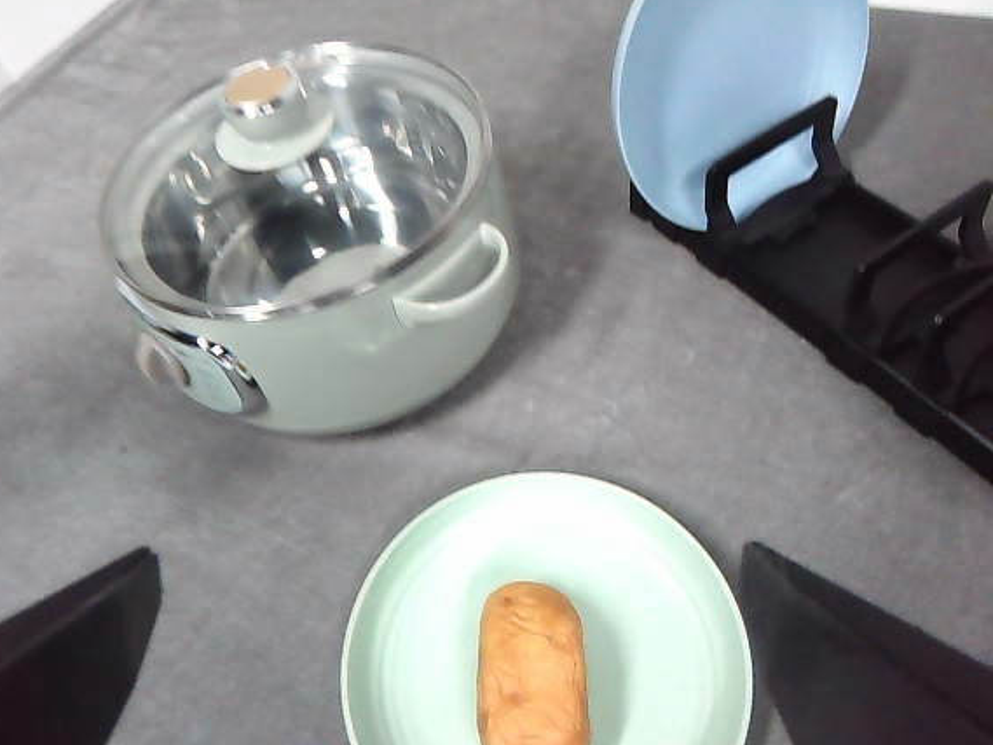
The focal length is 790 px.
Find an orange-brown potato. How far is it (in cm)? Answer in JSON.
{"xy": [533, 710], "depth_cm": 35.7}
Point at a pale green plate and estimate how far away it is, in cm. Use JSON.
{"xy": [669, 663], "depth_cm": 39.7}
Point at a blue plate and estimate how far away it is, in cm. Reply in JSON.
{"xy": [732, 47], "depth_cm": 51.0}
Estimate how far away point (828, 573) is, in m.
0.413
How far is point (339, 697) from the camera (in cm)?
42.1
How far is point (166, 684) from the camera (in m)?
0.442
